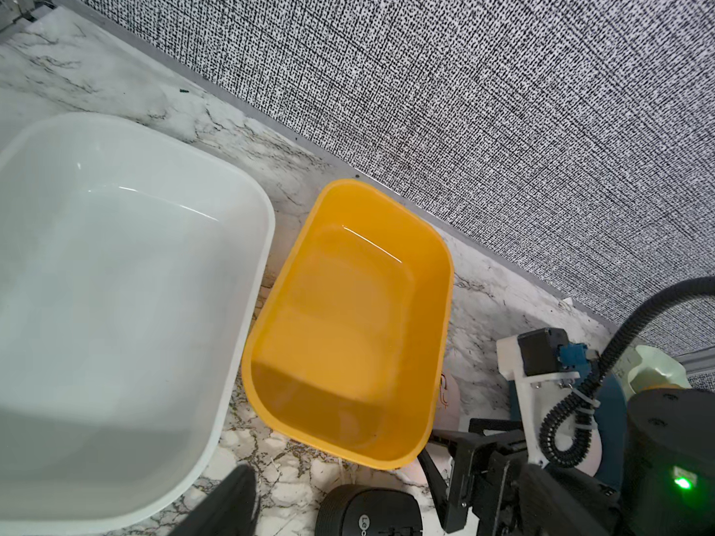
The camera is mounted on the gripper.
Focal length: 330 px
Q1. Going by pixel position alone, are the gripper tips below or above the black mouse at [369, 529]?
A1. The gripper tips appear above the black mouse at [369, 529] in the picture.

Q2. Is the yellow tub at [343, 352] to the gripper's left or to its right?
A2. Left!

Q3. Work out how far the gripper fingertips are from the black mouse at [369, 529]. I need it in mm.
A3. 194 mm in a straight line.

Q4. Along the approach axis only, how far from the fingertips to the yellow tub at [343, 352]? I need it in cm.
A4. Approx. 20.4 cm.

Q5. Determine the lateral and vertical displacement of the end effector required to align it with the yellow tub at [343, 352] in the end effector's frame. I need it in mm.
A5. It's 37 mm left and 108 mm down.

